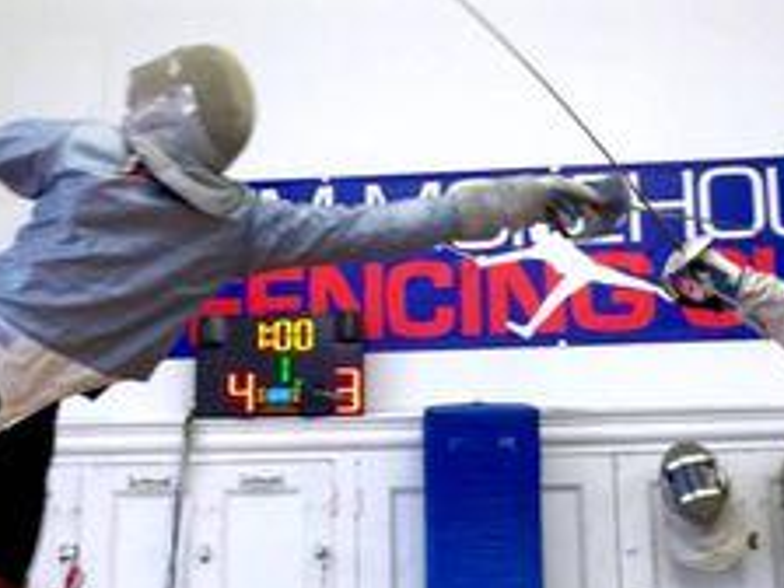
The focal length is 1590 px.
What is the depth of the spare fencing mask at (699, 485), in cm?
500.4
